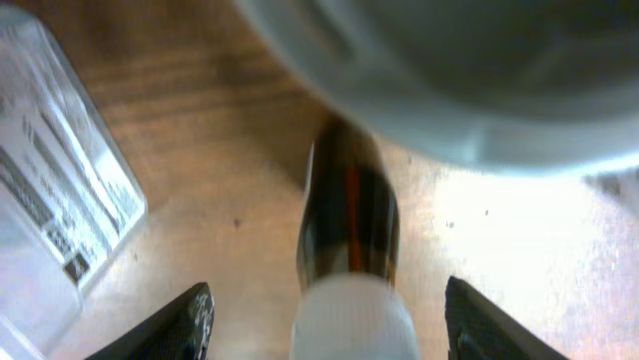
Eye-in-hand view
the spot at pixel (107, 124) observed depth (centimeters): 15.6
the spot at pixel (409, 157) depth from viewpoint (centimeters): 16.1
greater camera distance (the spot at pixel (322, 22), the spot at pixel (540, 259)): spot at pixel (540, 259)
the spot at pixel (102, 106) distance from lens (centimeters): 15.3
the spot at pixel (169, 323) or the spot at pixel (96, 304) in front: spot at pixel (169, 323)
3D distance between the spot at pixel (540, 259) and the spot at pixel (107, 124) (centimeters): 24.8
